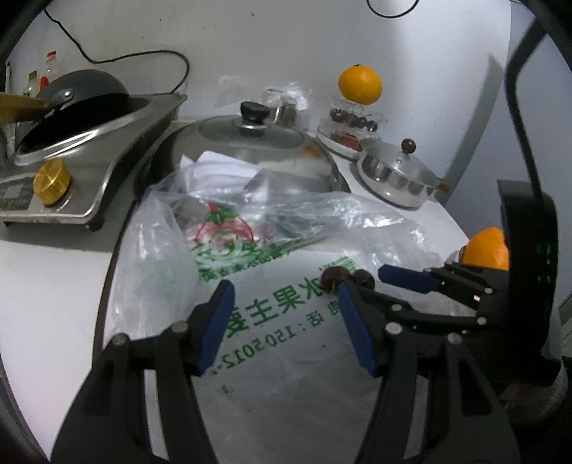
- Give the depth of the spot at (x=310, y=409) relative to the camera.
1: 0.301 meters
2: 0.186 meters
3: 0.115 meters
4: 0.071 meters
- 3
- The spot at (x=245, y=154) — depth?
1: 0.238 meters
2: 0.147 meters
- 1
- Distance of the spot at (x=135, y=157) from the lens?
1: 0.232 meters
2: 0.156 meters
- 1
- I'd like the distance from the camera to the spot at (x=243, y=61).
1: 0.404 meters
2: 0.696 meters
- 1
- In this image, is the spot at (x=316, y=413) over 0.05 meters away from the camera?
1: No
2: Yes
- 2
